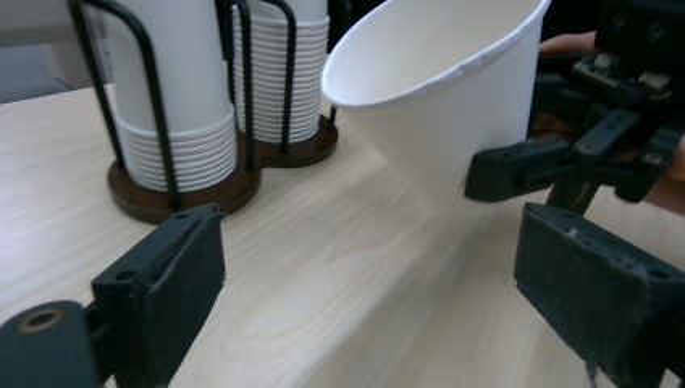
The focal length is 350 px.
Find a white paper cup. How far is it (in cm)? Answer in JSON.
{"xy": [428, 83], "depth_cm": 10.6}
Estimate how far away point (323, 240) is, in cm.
23.8
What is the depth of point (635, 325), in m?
0.055
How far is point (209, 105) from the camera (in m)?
0.217
